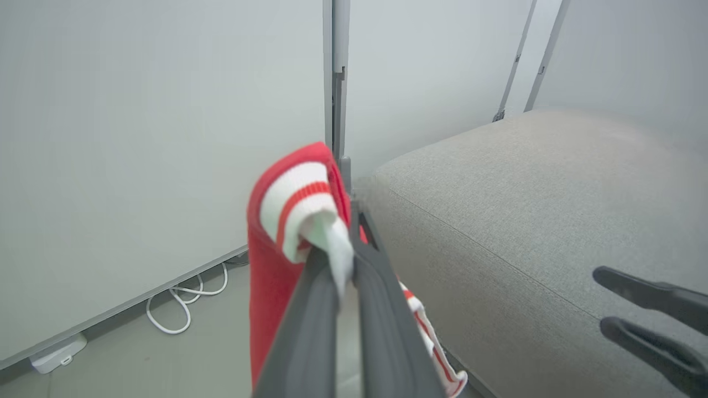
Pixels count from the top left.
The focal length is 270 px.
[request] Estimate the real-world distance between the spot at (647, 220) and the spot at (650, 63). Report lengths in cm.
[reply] The actual distance between the spot at (647, 220) and the spot at (650, 63) is close to 85.8 cm.
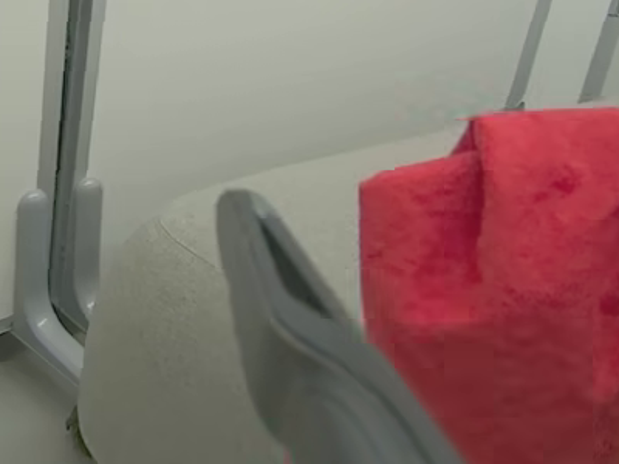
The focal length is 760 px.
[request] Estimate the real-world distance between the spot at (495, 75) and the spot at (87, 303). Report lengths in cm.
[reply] The actual distance between the spot at (495, 75) and the spot at (87, 303) is close to 94.6 cm.
